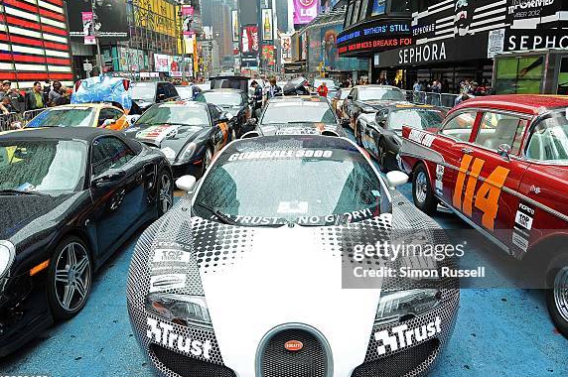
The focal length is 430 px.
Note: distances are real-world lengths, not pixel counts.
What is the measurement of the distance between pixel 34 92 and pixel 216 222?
14094 mm

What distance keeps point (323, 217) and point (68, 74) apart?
1413 inches

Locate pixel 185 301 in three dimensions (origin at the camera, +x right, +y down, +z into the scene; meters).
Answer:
(-0.56, 0.64, 2.46)

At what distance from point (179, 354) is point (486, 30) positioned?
65.1 ft

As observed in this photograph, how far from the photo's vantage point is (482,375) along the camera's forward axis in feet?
9.66

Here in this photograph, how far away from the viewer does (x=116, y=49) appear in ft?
172

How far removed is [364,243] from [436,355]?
79 cm

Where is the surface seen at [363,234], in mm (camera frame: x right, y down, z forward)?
(543, 314, 2943)

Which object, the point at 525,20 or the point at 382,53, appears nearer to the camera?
the point at 525,20

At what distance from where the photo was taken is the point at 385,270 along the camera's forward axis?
2.65m

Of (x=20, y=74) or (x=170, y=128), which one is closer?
(x=170, y=128)

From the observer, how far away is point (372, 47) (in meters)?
31.9

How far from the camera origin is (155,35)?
70.7 meters

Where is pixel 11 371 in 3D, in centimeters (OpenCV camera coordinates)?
(-195, 131, 311)

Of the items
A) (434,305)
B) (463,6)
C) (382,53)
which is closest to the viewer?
(434,305)

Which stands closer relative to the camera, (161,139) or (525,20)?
(161,139)

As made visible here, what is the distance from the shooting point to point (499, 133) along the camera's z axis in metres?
4.66

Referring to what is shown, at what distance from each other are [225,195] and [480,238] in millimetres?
3575

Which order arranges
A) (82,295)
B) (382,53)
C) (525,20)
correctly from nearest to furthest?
(82,295)
(525,20)
(382,53)

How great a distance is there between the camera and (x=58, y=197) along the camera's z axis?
155 inches

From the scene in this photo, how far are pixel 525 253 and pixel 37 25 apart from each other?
33020 mm

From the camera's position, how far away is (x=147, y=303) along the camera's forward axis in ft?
8.52

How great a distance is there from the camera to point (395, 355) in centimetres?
242
